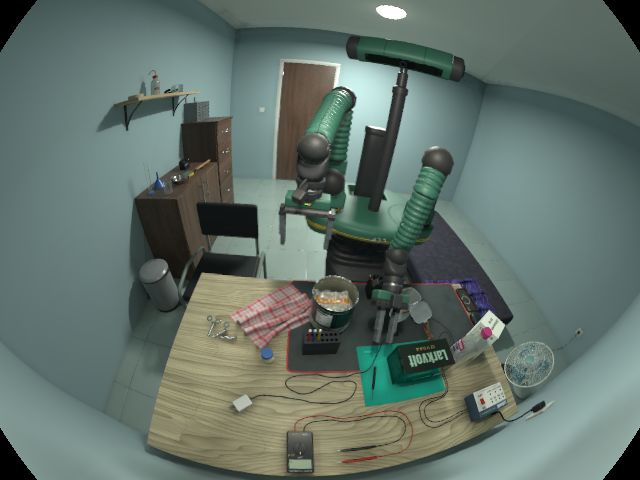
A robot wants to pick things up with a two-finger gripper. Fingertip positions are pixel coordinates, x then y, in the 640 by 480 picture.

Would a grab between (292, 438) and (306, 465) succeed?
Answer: No

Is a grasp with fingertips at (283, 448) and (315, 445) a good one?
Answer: Yes

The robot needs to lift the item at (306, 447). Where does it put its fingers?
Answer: [[282, 451], [316, 452]]

